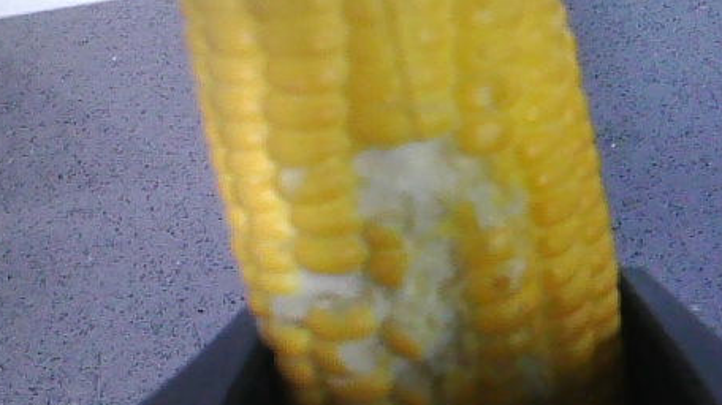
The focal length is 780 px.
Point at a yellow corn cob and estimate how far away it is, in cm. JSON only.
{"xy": [382, 43], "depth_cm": 8.2}
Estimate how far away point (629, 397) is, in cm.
10.2
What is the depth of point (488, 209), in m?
0.09
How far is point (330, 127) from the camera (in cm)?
8.5
